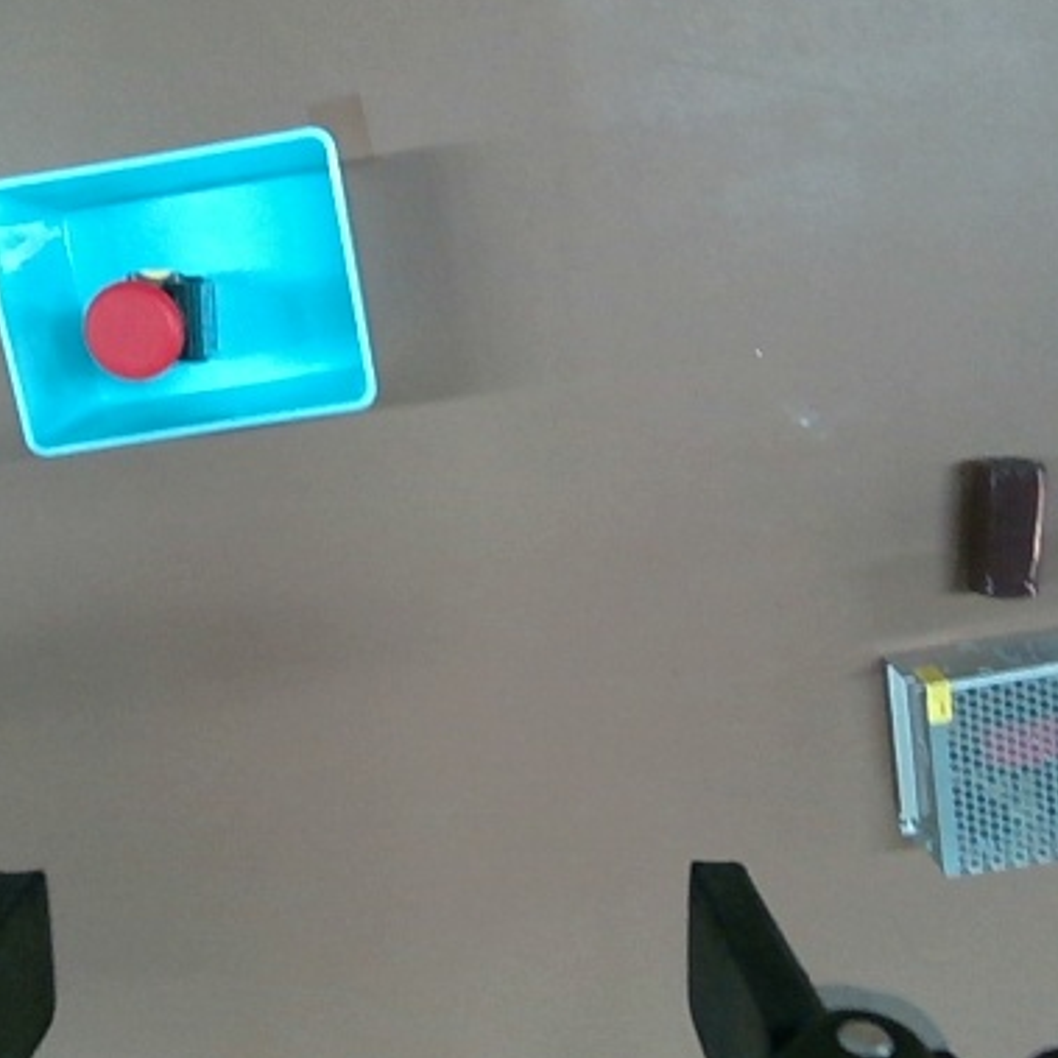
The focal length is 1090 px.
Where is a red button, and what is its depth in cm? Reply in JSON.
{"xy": [135, 330], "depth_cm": 41.4}
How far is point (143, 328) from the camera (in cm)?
41.4
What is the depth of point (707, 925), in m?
0.138
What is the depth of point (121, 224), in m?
0.479
